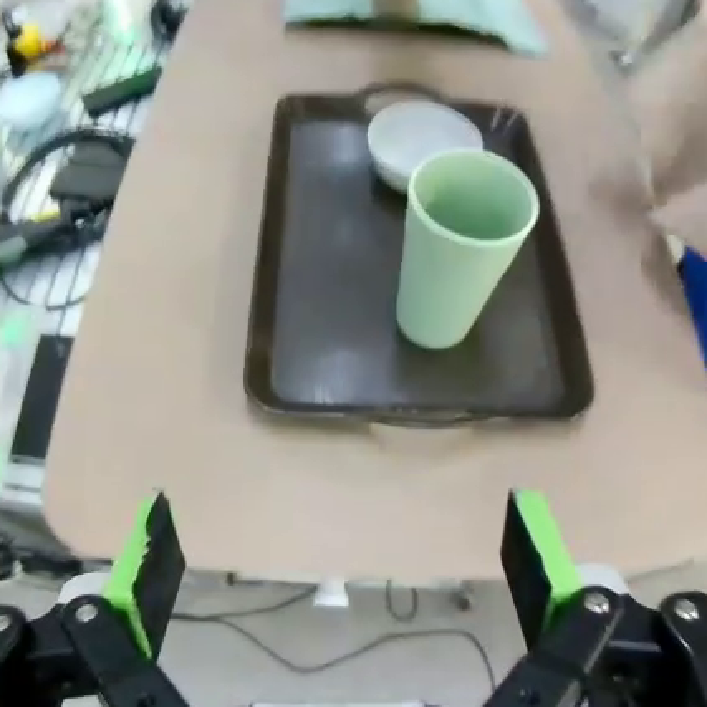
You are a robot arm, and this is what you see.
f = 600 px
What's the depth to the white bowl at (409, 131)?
Approximately 60.2 cm

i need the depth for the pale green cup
Approximately 43.4 cm

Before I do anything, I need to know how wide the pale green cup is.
Approximately 7.7 cm

